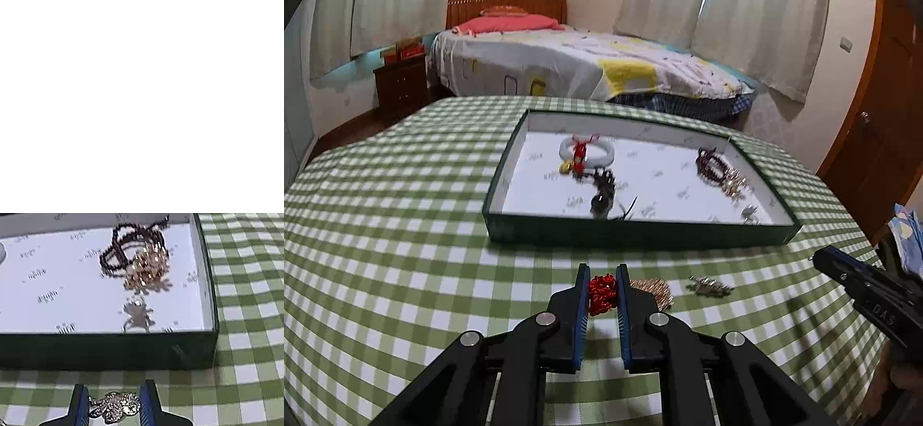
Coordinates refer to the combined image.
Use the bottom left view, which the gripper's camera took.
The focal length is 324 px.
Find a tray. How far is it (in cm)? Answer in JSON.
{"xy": [32, 348], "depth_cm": 20.1}
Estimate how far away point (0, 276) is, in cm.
31.6
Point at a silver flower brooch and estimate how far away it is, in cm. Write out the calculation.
Position in the image: (116, 407)
Opposite edges: (114, 391), (114, 423)
Apparent span = 423 − 391 = 32 px
Real span ≈ 1.4 cm
Depth = focal length × real span ÷ apparent span = 324 × 1.4 ÷ 32 = 14.2 cm
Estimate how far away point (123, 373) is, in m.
0.207
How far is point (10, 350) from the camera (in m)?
0.206
